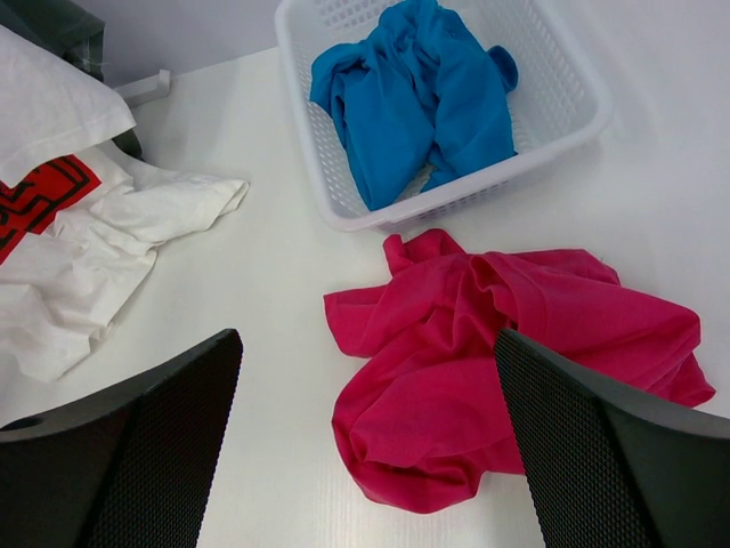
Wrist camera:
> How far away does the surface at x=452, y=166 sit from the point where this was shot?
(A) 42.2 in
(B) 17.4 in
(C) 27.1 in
B
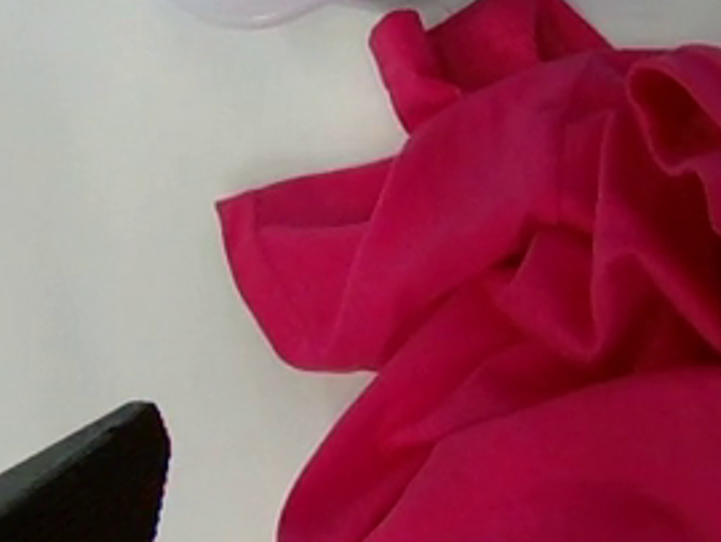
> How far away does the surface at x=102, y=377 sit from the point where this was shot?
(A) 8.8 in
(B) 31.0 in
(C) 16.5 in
C
